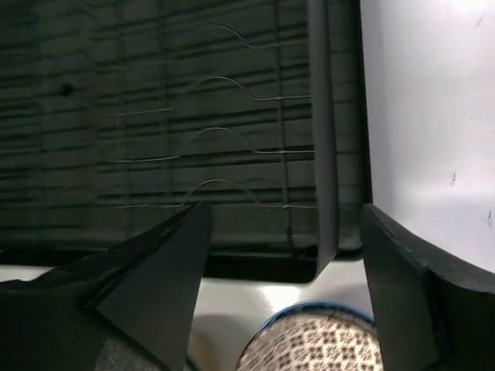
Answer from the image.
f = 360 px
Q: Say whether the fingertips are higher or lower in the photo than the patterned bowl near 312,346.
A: higher
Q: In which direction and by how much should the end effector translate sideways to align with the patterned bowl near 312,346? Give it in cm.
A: right 1.5
